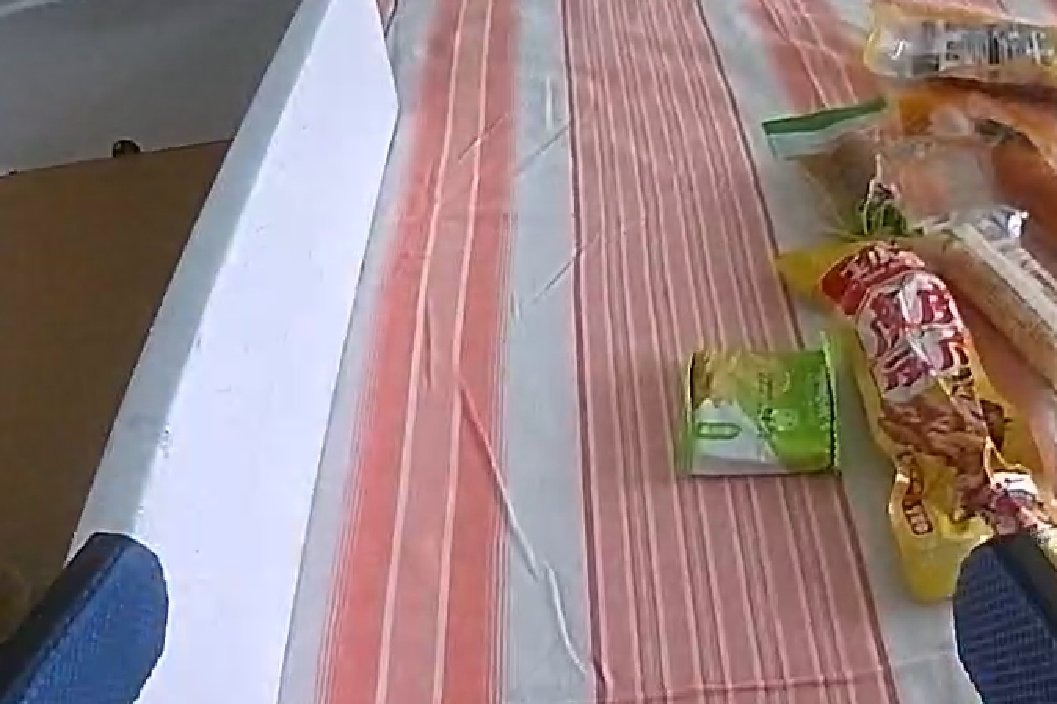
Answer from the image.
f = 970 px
The real-world width of the green cracker packet is close to 5.0 cm.
